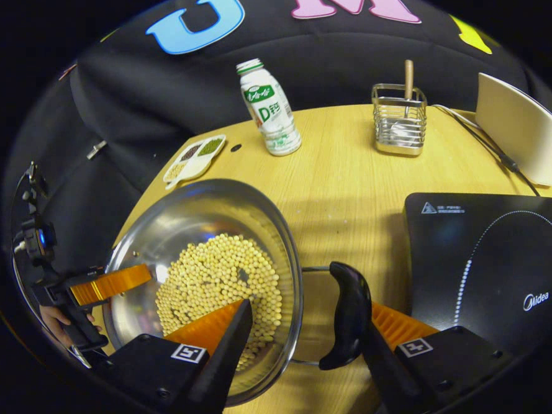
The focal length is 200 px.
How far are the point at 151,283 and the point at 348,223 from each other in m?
0.276

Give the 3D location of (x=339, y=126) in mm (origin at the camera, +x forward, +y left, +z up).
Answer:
(362, -126, 188)

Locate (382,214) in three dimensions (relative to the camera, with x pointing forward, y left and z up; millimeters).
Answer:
(204, -122, -9)

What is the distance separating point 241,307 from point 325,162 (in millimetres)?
258

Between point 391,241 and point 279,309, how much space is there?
0.446 ft

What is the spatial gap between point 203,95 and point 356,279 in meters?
0.705

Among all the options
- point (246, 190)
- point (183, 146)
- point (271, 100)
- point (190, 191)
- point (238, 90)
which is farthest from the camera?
point (183, 146)

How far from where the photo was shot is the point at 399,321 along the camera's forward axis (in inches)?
3.26

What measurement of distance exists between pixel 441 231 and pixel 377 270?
78 millimetres

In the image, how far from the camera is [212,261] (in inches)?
8.50

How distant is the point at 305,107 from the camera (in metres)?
0.554

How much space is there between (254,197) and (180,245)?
14.3 cm

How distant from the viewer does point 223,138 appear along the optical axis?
1.535ft

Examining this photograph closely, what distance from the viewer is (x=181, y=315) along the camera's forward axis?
18.2 cm

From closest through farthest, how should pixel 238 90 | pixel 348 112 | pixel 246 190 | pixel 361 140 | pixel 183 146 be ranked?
pixel 246 190
pixel 361 140
pixel 348 112
pixel 238 90
pixel 183 146

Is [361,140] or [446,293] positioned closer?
[446,293]

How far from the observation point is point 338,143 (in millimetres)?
324

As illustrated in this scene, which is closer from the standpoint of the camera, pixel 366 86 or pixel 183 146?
pixel 366 86

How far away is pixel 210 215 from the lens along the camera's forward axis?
0.756ft

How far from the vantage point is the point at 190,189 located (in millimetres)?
224

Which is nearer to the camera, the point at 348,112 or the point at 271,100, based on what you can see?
the point at 271,100

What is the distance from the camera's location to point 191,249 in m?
0.236

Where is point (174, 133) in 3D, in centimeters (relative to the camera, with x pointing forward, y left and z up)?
(64.3, 39.5, 31.9)
